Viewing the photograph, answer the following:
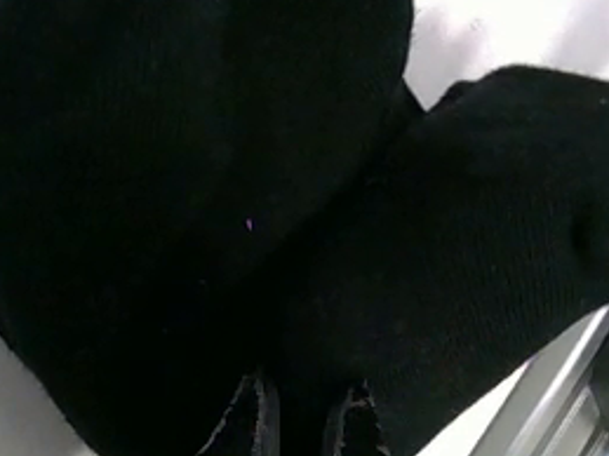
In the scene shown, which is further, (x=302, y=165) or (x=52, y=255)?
(x=302, y=165)

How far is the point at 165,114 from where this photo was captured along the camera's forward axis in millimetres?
132

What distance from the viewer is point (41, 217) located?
12.5cm

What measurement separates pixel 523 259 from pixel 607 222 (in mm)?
14

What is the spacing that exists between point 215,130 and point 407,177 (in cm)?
3.4

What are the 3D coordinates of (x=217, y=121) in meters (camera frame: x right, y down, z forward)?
(-0.013, -0.016, 0.137)

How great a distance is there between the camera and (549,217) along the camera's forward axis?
0.145 meters

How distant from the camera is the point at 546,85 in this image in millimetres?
153

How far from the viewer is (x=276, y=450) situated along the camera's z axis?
10.7 cm

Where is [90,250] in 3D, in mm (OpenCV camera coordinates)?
(-30, 3, 131)

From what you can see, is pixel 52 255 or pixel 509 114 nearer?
pixel 52 255

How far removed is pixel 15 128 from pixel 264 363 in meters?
0.052

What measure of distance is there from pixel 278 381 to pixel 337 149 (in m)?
0.040

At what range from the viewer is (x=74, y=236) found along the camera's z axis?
0.129 meters

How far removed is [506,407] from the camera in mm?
246

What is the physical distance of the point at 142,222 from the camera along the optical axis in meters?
0.135

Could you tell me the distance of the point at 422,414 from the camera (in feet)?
0.498

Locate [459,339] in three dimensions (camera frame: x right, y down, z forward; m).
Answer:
(0.025, 0.018, 0.149)

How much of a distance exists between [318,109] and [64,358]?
2.16 inches
